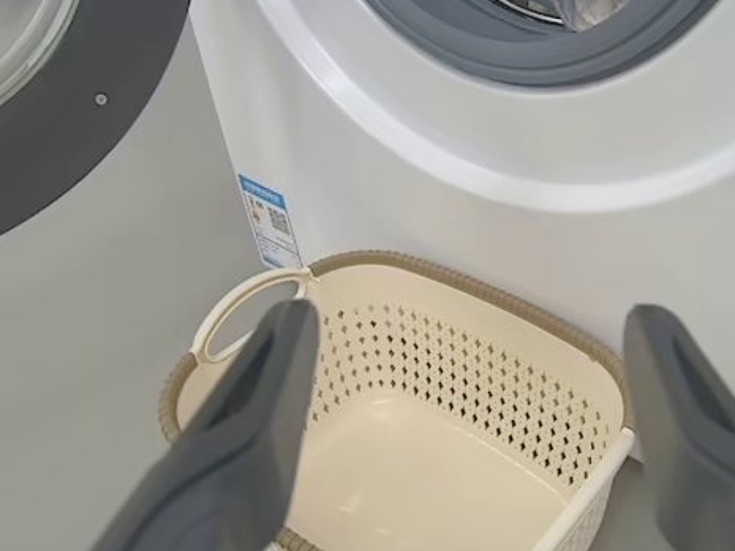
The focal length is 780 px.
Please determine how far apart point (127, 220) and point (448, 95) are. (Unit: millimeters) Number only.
543

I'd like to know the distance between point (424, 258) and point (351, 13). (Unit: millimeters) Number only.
188

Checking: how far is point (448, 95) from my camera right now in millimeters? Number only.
497

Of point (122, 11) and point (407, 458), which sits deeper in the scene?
point (407, 458)

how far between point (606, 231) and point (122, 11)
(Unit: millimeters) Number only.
332

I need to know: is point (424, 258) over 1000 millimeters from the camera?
no

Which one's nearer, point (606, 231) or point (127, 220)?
point (606, 231)

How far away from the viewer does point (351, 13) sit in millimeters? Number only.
513

